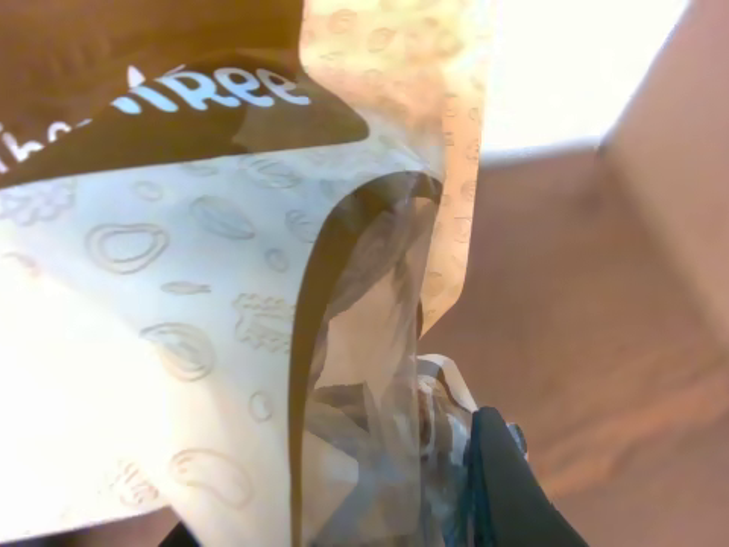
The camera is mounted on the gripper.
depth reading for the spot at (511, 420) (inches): 16.4
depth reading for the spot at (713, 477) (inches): 15.5
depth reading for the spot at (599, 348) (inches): 17.7
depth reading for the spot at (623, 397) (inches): 16.8
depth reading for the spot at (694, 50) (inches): 16.5
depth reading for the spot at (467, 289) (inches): 18.7
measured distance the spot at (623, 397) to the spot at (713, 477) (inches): 3.7
